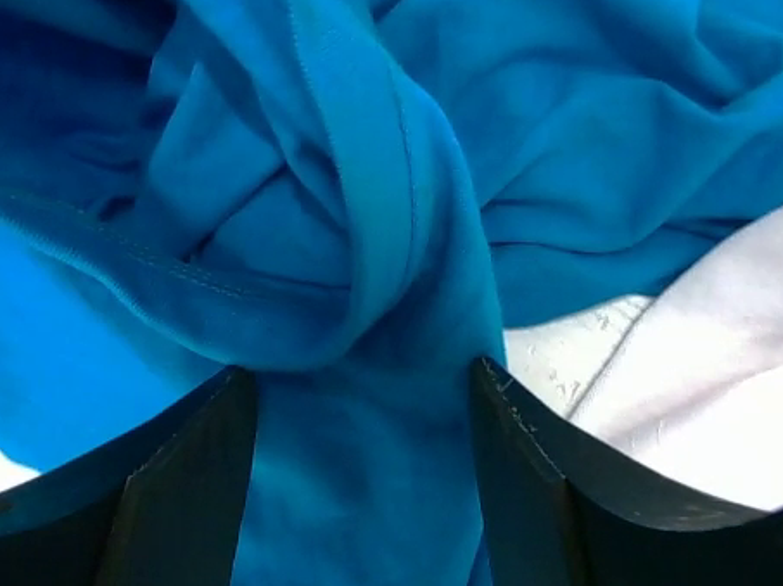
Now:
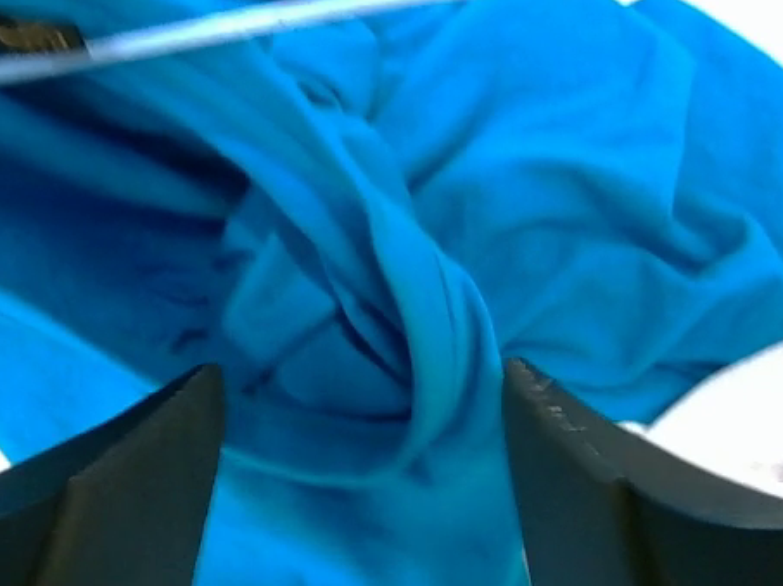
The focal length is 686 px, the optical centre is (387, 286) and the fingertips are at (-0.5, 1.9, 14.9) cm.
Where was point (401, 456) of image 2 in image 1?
[344, 331]
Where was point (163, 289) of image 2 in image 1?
[84, 152]
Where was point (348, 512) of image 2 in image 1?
[306, 403]
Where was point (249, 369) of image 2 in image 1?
[184, 235]
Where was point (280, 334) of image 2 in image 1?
[218, 193]
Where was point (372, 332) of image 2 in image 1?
[317, 183]
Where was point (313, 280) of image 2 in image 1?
[252, 127]
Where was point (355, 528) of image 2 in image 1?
[313, 421]
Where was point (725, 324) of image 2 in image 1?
[752, 171]
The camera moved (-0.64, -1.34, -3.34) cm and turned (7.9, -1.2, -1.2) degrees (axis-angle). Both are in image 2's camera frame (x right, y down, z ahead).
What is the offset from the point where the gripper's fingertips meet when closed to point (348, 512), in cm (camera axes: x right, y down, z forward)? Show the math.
Same point in image 1: (306, 403)
Lens distortion: small
With the camera's turn undone = (306, 403) rotated by (-7.9, 1.2, 1.2) degrees = (315, 501)
Disparity in x = 315 - 348 = -33 px
Pixels from centre = 315 - 387 = -72 px
Depth = (focal length · move right - pixels from centre · move ahead) / disparity = (686 · (-0.64) - (-72) · (-3.34)) / (-33) = (-439.04 - 240.48) / (-33) = -679.52 / (-33) = 20.6 cm
Right of the camera = (x - centre x) · depth / focal length = (348 - 387) · 20.6 / 686 = -1.2 cm
Down from the camera = (y - centre y) · depth / focal length = (512 - 286) · 20.6 / 686 = 6.8 cm
From the fingertips = (right, down, depth) - fingertips = (-1.2, 6.8, 20.6) - (-0.5, 1.9, 14.9) = (-0.7, 4.9, 5.7) cm
Is that point where the fingertips would close? no
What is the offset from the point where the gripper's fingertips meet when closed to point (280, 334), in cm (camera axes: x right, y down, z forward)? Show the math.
Same point in image 1: (218, 193)
Lens distortion: small
With the camera's turn undone = (218, 193) rotated by (-7.9, 1.2, 1.2) degrees = (236, 285)
Disparity in y = 285 - 334 = -49 px
Pixels from centre = 285 - 286 = -1 px
Depth = (focal length · move down - pixels from centre · move ahead) / disparity = (686 · (-1.34) - (-1) · (-3.34)) / (-49) = (-919.24 - 3.34) / (-49) = -922.58 / (-49) = 18.8 cm
Right of the camera = (x - centre x) · depth / focal length = (280 - 387) · 18.8 / 686 = -2.9 cm
Down from the camera = (y - centre y) · depth / focal length = (334 - 286) · 18.8 / 686 = 1.3 cm
From the fingertips = (right, down, depth) - fingertips = (-2.9, 1.3, 18.8) - (-0.5, 1.9, 14.9) = (-2.4, -0.6, 3.9) cm
Is that point where the fingertips would close? no
